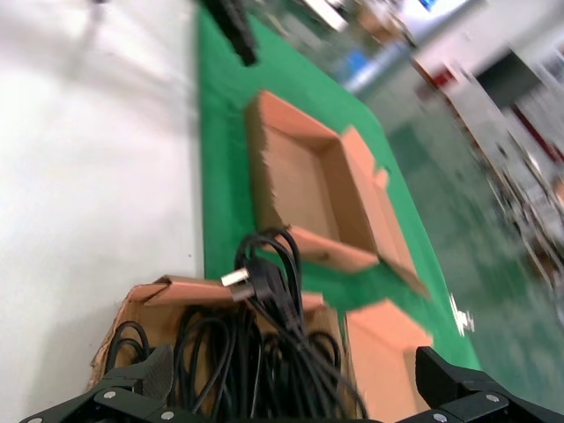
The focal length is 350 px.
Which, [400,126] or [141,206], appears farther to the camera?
[400,126]

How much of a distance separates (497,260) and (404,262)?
361.2 centimetres

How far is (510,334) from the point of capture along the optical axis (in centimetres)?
272.4

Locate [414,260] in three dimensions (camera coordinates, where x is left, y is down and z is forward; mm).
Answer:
(-259, 94, 682)

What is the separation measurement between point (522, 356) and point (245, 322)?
10.283 feet

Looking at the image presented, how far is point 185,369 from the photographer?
27.6 cm

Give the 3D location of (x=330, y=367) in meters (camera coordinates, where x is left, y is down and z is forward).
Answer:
(-0.041, 0.138, 0.305)

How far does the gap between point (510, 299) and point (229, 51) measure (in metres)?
3.54

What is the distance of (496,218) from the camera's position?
177.88 inches

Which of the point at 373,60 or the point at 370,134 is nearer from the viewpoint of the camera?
the point at 370,134

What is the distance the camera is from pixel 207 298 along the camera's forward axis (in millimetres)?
295

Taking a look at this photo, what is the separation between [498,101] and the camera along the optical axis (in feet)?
19.11

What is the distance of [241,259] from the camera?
0.28 m

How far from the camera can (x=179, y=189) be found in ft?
1.26

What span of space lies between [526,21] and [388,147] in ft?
22.45

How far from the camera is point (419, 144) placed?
14.318ft

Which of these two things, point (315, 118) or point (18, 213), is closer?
point (18, 213)

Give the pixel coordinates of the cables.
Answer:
(255,352)
